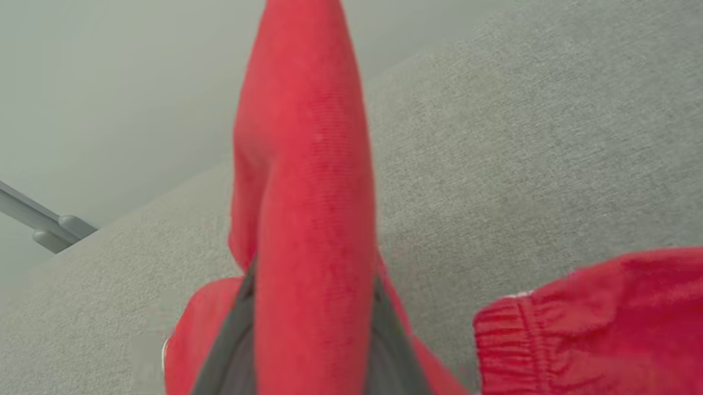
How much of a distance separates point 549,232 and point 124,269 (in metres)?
0.266

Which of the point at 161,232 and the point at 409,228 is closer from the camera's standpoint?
the point at 409,228

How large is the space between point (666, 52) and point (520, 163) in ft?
0.275

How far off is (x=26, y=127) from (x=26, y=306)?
0.410 m

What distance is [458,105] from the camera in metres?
0.252

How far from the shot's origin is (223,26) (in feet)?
1.833

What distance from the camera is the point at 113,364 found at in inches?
10.21

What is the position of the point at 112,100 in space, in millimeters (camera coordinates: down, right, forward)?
(-139, -340, 616)

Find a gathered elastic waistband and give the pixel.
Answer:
(516,379)

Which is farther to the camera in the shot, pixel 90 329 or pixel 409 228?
pixel 90 329

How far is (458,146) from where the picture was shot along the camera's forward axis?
0.774 feet

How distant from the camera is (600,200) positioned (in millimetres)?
193

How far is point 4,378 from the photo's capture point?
0.307 metres

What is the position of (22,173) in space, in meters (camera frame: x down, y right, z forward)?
(-0.040, -0.547, 0.698)

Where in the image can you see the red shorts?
(674, 370)

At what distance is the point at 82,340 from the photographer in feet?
0.937

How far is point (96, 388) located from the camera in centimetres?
25.6

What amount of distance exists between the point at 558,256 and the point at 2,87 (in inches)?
27.65

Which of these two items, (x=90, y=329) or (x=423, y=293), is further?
(x=90, y=329)
